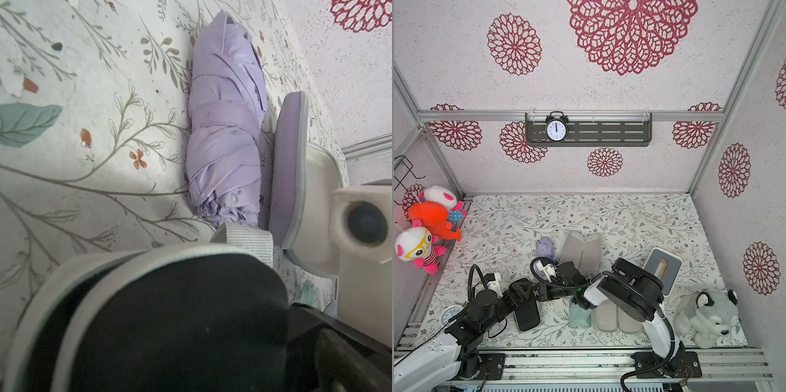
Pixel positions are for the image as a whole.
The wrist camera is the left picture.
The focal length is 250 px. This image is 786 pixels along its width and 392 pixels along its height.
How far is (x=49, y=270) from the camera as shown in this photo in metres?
0.10

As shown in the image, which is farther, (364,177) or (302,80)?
(364,177)

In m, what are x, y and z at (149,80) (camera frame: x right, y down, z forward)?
(-0.029, -0.069, 0.164)

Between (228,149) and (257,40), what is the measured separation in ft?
0.78

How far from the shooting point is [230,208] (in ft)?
0.53

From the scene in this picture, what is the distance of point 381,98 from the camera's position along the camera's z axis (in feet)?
2.19

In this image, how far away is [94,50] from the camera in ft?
0.45

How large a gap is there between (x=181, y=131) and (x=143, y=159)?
4.1 cm

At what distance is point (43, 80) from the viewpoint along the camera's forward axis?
11.4 cm

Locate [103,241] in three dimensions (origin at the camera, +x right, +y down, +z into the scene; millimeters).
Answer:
(-44, 20, 121)

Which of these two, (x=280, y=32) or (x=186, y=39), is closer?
(x=186, y=39)

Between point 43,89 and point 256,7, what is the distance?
13.56 inches

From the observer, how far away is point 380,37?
53.6cm

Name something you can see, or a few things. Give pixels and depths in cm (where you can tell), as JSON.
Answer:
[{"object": "lilac umbrella", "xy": [223, 140], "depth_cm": 16.3}, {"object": "black sleeve", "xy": [168, 330]}]

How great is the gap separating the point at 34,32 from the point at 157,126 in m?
0.07

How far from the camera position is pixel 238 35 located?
18.6cm

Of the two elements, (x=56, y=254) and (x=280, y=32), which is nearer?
(x=56, y=254)

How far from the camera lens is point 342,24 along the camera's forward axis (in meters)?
0.52
